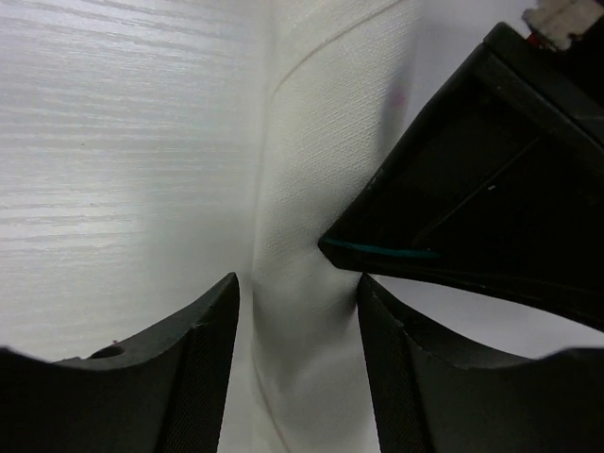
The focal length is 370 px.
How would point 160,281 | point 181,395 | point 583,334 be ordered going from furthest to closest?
point 583,334, point 160,281, point 181,395

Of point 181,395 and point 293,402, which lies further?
point 293,402

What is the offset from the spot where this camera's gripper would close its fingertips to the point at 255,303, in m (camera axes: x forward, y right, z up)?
(0.007, -0.017, -0.011)

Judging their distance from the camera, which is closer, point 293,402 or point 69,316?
point 69,316

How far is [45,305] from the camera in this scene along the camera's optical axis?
13.9cm

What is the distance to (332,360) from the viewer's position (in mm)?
158

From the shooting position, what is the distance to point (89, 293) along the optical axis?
0.142 m

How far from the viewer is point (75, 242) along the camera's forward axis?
0.449ft

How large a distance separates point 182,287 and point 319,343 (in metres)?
0.061

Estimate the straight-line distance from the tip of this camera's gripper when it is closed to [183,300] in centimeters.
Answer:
4.8

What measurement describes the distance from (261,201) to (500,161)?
85 millimetres

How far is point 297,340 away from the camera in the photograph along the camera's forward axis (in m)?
0.152

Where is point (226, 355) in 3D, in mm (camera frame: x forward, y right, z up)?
(115, -23, -40)

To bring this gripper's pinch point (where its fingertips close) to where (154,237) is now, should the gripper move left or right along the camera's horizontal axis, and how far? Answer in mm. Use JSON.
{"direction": "left", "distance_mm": 55}

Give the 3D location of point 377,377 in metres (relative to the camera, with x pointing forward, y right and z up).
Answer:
(0.103, 0.022, -0.042)

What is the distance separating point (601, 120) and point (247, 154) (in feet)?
0.362

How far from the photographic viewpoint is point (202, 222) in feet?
0.486

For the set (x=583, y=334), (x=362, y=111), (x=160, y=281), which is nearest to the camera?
(x=362, y=111)

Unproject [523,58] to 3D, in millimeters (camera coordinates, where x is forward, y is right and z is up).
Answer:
(73, 45, 34)

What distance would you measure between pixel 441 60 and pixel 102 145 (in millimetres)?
143

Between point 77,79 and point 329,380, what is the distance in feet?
0.500

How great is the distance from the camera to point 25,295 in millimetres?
136

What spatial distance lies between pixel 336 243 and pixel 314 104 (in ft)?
0.162

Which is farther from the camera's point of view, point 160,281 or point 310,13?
point 160,281

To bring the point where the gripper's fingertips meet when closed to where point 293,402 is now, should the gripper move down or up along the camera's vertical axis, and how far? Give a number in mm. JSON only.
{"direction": "down", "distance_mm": 57}

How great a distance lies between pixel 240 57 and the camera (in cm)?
13.8

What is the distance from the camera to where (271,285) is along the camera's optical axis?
14.7 centimetres
